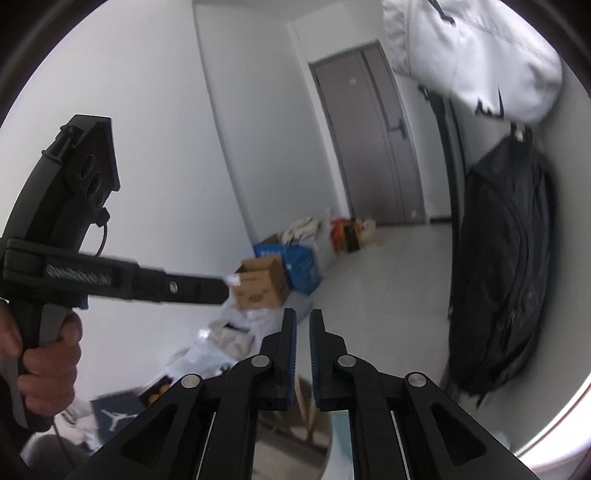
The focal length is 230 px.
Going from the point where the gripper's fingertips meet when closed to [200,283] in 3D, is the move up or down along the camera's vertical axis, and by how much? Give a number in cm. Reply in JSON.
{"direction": "up", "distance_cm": 2.0}

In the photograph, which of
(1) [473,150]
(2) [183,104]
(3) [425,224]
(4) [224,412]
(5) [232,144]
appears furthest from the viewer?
(3) [425,224]

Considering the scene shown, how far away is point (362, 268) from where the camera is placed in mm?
1597

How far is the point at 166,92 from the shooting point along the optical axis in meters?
0.82

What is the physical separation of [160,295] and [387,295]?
1.26m

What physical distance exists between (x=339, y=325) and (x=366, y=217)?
5.493ft

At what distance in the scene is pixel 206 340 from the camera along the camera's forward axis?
928 mm

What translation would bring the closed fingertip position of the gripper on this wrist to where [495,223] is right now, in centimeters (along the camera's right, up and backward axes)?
(23.9, 7.8, -7.6)

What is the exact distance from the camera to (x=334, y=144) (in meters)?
2.24

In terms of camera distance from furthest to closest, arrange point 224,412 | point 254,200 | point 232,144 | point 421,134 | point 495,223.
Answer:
point 421,134 > point 254,200 > point 232,144 > point 495,223 > point 224,412

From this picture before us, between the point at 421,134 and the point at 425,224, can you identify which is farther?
the point at 425,224

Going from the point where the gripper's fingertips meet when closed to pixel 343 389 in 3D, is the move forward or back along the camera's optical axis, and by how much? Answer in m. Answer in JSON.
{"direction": "back", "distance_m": 0.060}

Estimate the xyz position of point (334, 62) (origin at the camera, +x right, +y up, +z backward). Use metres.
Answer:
(0.344, 2.090, -1.767)

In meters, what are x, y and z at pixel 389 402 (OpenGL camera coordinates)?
(0.030, -0.050, -0.063)

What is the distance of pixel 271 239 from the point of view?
5.039 ft

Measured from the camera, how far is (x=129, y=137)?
723mm

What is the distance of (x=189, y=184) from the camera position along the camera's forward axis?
102.8cm

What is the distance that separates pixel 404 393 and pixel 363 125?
2459mm

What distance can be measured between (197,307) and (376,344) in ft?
2.91

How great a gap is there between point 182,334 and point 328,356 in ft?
3.75

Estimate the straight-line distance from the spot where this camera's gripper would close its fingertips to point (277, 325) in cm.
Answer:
100.9

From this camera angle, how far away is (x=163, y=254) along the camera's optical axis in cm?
93.1

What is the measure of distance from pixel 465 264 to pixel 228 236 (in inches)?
46.08

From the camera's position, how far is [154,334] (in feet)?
2.82

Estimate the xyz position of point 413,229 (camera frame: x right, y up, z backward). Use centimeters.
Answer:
(109.0, 26.4, -203.2)

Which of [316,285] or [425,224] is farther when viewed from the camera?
[425,224]
